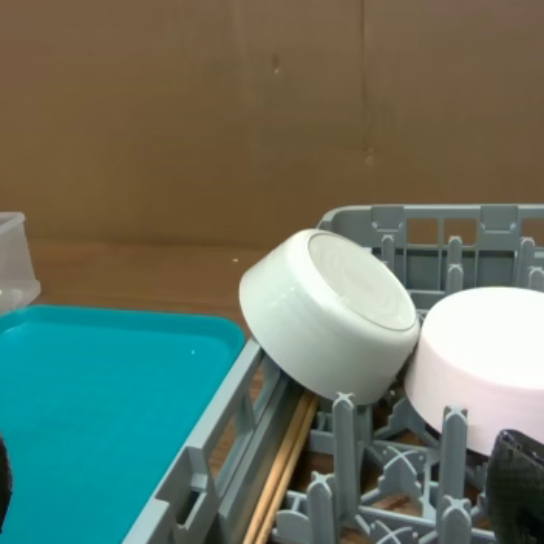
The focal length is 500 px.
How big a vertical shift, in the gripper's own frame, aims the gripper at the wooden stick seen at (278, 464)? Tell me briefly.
151 mm down in the tool frame.
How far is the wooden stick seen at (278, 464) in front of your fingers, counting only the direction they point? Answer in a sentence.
The wooden stick seen at (278, 464) is 146 mm ahead.
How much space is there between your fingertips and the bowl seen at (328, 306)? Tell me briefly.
About 178 mm straight-line.
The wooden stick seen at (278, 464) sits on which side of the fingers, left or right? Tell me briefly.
Hmm, right.
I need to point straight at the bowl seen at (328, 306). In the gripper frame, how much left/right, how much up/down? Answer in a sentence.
Aligning the claw with the bowl seen at (328, 306) in the gripper's own frame takes 43 mm right and 57 mm down.
